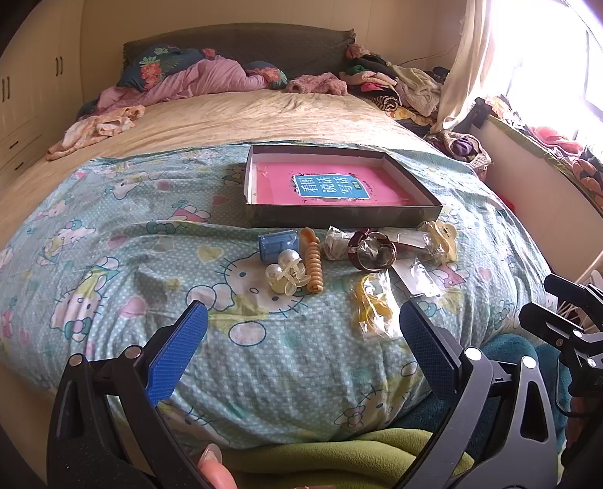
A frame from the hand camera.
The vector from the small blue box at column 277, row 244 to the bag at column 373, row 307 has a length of 122 mm.
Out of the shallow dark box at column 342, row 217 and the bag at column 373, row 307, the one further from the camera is the shallow dark box.
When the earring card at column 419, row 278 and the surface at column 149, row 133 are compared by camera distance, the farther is the surface at column 149, row 133.
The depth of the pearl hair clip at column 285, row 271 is 233 mm.
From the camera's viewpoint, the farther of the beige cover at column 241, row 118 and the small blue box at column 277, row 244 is the beige cover.
